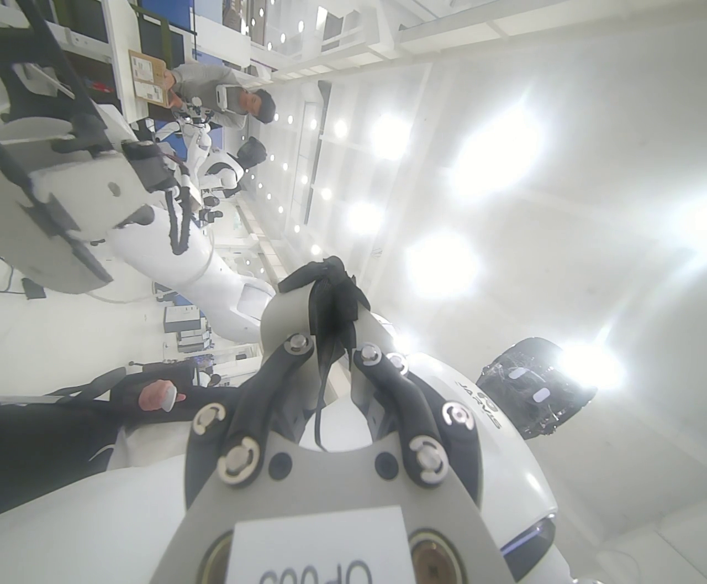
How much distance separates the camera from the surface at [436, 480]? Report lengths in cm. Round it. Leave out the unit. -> 5
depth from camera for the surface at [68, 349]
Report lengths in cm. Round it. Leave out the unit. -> 194
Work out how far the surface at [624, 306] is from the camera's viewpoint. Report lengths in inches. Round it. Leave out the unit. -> 106
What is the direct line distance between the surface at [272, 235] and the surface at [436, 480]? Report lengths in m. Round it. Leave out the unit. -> 7.85
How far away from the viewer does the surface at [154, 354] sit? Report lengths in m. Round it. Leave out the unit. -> 4.09
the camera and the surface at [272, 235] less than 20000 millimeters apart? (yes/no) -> Yes.
